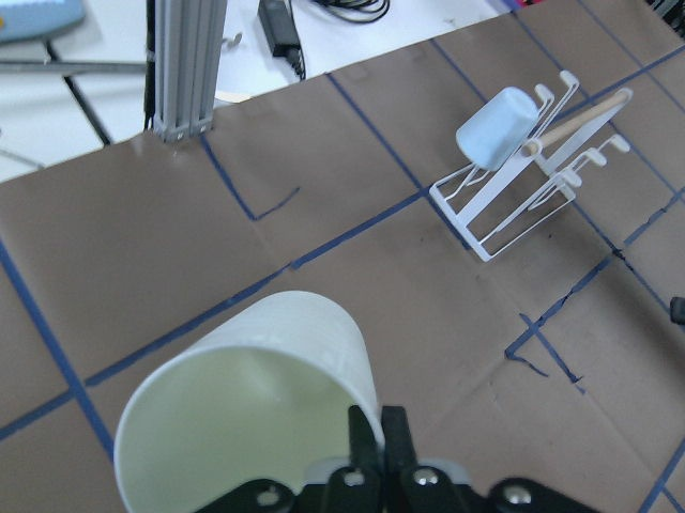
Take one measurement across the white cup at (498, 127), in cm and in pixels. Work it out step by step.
True span: about 6.3 cm
Opposite edges: (480, 109), (517, 146)
Span in the image = sqrt((517 - 480)^2 + (146 - 109)^2) = 52 px
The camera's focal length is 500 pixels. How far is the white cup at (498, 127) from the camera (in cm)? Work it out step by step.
Distance from the camera = focal length * true span / span in the image = 500 * 6.3 / 52 = 60.6 cm
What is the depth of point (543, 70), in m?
1.02
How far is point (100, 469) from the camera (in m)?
0.45
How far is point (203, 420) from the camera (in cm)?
18.9
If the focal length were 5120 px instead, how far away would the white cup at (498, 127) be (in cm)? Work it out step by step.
Distance from the camera = focal length * true span / span in the image = 5120 * 6.3 / 52 = 620.3 cm
